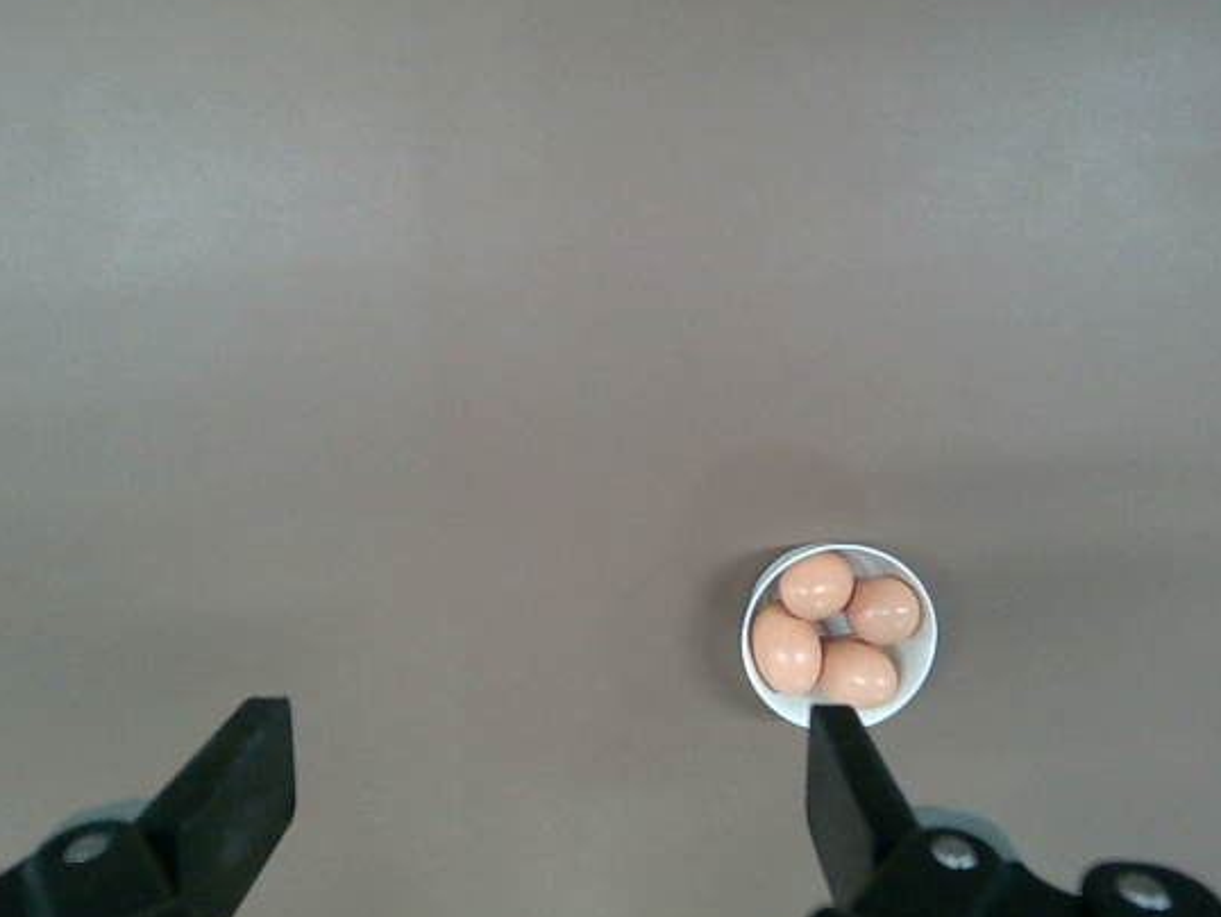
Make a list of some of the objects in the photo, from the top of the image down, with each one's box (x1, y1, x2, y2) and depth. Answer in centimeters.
brown egg: [778, 552, 853, 620]; 52.0 cm
brown egg: [847, 574, 921, 645]; 51.9 cm
brown egg: [751, 604, 822, 695]; 52.6 cm
brown egg: [817, 638, 899, 708]; 49.9 cm

